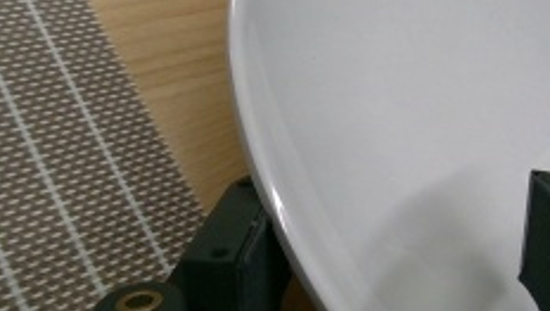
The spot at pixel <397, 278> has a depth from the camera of 3.6 inches.
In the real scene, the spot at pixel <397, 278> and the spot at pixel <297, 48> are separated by 1.9 inches, point to point.
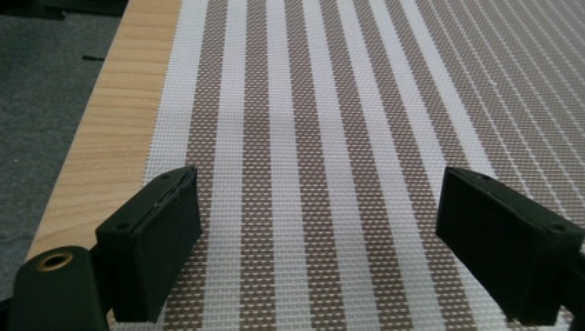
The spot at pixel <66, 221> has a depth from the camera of 4.0 inches.
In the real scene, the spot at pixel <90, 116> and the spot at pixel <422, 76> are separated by 6.4 inches, point to point.
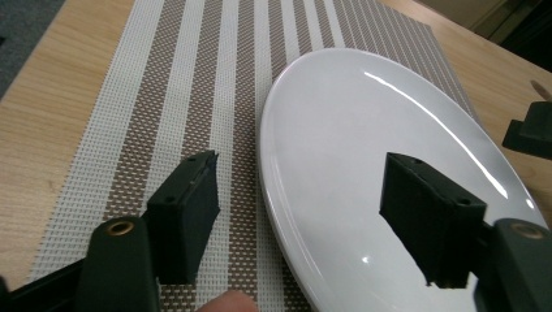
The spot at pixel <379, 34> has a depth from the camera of 10.6 inches.
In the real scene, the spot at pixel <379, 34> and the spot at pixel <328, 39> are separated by 3.0 inches, point to point.
